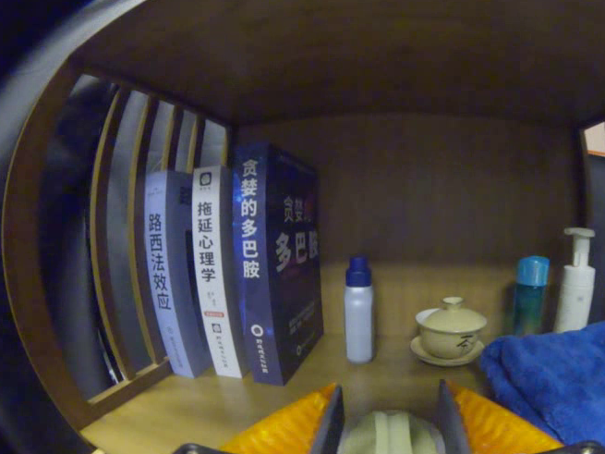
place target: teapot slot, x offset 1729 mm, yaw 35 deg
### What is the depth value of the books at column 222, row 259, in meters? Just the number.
0.304

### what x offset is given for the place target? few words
1729 mm

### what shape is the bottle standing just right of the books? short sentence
It's a slim upright cylinder with a narrower cap on top.

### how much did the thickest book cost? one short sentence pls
I can't tell its price from the photo.

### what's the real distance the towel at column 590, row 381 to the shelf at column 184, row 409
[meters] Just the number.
0.365

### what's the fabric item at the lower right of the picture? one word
Towel

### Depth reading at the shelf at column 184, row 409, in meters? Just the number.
0.234

